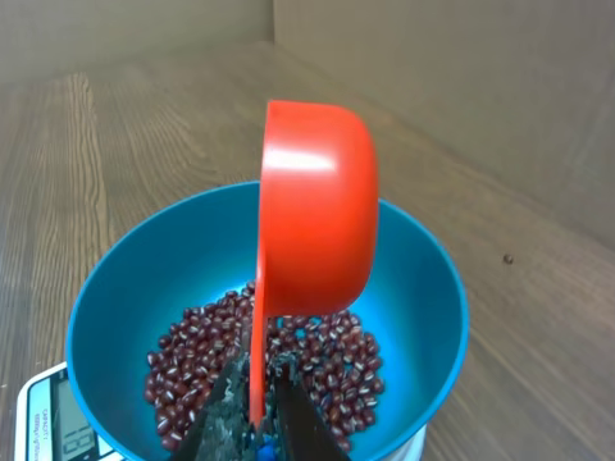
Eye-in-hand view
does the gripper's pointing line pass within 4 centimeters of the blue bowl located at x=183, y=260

no

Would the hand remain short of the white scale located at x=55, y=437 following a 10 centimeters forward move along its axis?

no

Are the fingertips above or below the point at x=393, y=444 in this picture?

above

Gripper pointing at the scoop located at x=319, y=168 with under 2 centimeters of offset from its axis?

no

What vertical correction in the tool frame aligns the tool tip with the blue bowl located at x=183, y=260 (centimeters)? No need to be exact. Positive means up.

-5

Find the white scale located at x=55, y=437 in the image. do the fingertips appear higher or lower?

higher

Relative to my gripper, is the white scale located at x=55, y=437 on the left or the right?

left

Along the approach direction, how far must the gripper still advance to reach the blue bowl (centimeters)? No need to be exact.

14

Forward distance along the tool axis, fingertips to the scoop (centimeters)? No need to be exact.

2

